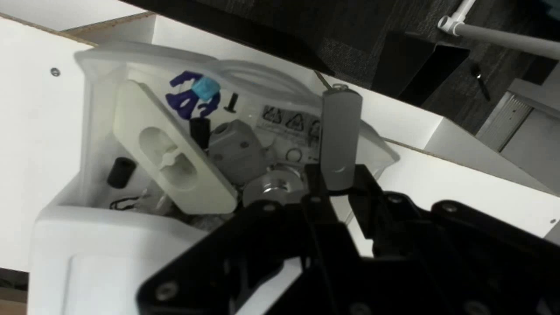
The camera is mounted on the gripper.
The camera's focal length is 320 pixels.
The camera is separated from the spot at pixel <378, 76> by 41.5 in.
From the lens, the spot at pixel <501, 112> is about 46.8 in away.
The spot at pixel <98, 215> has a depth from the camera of 6.5 in.
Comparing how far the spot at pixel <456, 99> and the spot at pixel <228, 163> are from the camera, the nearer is the spot at pixel <228, 163>.
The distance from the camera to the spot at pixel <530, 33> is 42.2 in.
